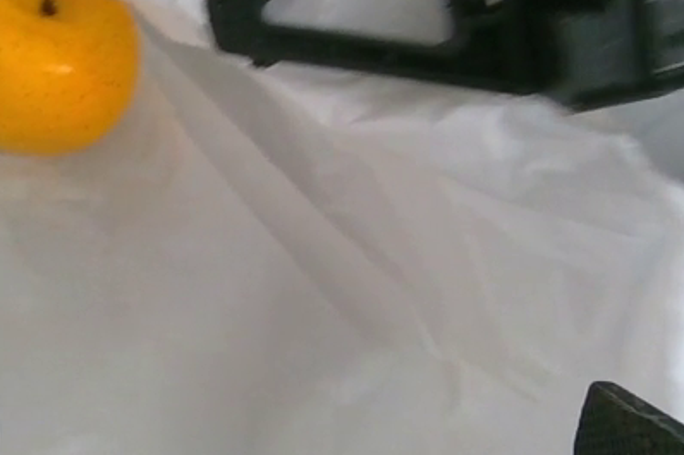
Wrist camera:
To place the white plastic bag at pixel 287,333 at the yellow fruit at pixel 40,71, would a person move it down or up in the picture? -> up
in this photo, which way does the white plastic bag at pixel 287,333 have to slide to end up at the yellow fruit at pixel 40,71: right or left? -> left
